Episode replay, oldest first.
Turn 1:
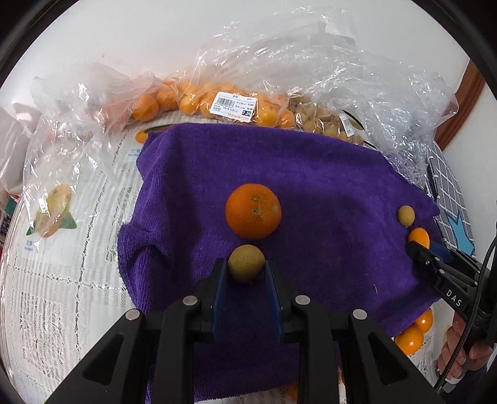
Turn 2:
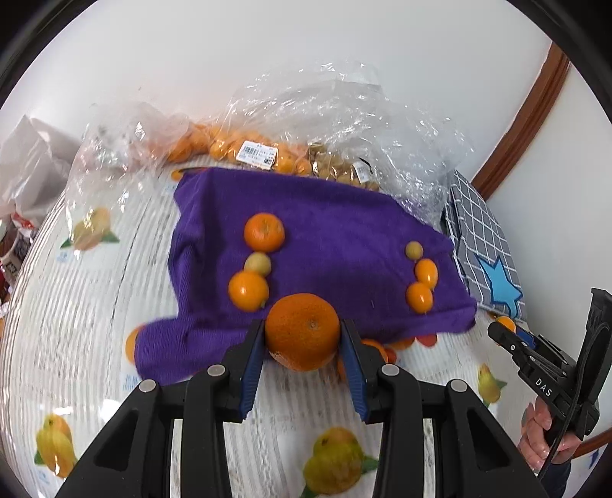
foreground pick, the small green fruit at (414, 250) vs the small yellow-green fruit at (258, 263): the small yellow-green fruit
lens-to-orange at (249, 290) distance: 184 millimetres
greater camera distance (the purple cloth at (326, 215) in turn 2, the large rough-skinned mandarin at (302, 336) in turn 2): the purple cloth
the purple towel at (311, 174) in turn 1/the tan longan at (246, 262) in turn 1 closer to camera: the tan longan
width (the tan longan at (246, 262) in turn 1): 25 millimetres
